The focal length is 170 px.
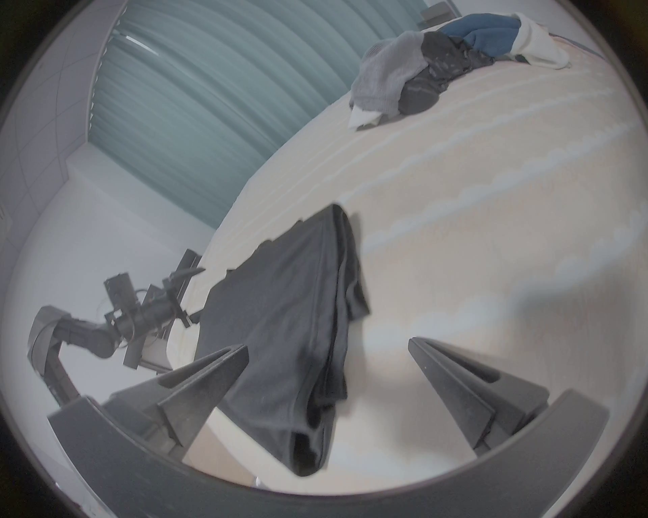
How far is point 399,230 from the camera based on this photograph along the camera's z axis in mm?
126

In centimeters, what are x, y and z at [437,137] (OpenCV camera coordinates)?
(12.1, -12.9, 14.1)

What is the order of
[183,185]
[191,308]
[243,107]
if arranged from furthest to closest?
[183,185] > [243,107] > [191,308]

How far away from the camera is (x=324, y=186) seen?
249mm

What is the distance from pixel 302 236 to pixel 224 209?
2269mm

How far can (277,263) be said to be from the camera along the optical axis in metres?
0.185

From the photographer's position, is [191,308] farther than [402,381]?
Yes

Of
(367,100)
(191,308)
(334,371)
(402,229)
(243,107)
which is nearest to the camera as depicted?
(334,371)

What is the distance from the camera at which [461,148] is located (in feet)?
0.379

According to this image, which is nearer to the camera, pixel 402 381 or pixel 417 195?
pixel 402 381

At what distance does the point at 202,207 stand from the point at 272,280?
8.008 ft

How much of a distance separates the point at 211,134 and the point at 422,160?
6.120 ft

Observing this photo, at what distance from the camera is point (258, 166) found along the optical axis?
4.985 feet

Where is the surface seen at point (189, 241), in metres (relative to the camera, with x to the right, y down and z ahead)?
(-1.808, -0.240, 1.990)

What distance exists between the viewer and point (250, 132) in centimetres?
123.9

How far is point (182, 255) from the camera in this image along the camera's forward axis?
74.69 inches

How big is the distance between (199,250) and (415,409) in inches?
105.36

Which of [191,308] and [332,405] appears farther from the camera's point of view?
[191,308]

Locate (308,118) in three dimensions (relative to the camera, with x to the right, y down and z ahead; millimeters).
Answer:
(-116, -1117, 1151)

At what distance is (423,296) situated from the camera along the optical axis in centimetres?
9.2

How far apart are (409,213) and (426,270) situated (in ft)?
0.168

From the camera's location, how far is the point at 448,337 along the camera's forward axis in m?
0.073

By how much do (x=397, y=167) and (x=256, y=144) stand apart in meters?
1.643
